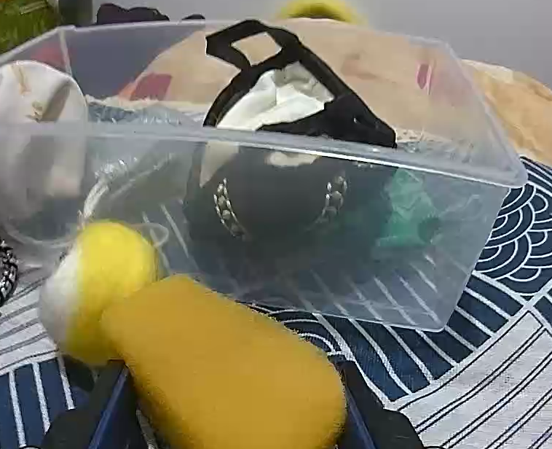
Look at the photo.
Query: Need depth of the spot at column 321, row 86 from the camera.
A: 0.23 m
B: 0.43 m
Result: A
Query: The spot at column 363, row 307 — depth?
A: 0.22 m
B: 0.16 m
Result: B
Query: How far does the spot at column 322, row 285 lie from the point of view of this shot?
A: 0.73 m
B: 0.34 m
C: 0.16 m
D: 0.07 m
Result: C
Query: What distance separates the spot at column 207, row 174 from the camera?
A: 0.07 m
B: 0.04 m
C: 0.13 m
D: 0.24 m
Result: C
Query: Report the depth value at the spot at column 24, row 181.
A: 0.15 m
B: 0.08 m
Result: A
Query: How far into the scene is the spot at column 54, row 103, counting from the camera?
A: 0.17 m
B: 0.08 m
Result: A
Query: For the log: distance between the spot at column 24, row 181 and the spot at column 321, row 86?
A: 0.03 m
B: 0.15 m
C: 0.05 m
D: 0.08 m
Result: B
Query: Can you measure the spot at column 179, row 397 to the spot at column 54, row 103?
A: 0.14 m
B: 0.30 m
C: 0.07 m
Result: A
